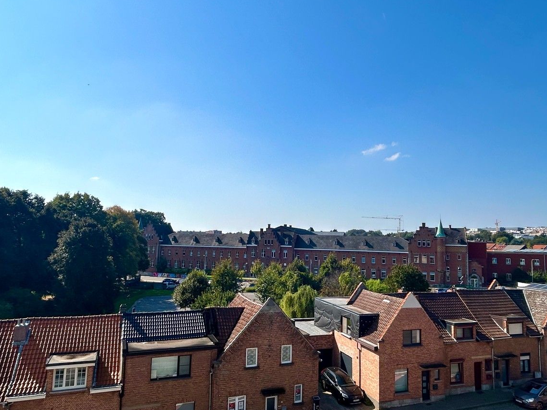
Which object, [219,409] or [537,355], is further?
[537,355]

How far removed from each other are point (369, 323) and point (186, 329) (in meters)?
12.8

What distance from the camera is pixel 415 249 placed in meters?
78.8

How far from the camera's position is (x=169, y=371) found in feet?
58.8

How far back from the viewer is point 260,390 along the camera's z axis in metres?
19.2

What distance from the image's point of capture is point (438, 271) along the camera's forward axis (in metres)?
76.0

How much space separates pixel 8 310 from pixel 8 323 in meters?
23.7

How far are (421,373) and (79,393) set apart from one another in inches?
803

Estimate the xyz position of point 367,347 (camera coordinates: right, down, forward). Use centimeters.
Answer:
(621, 940, 2248)

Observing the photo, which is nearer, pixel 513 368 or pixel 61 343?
pixel 61 343

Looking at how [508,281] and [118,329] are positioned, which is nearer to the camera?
[118,329]

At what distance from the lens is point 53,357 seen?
53.6 ft

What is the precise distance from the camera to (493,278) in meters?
76.4

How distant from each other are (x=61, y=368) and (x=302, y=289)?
2676cm

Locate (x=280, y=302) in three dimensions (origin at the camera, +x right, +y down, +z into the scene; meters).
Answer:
(0.87, 11.87, 41.36)

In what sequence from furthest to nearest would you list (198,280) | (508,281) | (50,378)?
(508,281), (198,280), (50,378)

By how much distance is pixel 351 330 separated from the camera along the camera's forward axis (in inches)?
992

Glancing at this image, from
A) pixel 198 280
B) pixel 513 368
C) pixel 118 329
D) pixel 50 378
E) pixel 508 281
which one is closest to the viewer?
pixel 50 378

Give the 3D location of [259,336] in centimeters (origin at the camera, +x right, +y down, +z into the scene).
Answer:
(-82, 754, 1948)

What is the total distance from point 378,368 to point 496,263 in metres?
71.4

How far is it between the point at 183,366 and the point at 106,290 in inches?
1436

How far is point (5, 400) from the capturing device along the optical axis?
14.8 metres

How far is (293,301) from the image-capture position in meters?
37.9
